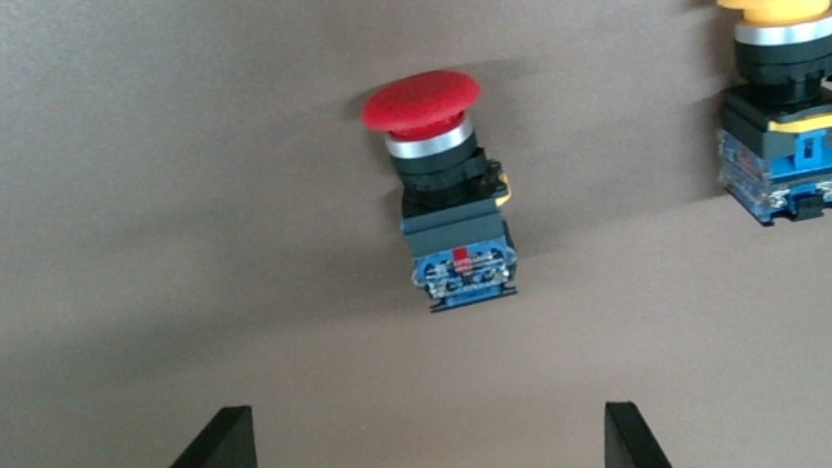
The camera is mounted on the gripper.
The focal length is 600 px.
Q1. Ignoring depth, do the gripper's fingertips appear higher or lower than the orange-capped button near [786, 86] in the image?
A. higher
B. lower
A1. B

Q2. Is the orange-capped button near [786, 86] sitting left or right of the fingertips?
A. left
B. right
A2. B

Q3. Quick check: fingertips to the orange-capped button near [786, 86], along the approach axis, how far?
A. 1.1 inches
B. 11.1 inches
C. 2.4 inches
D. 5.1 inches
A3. A

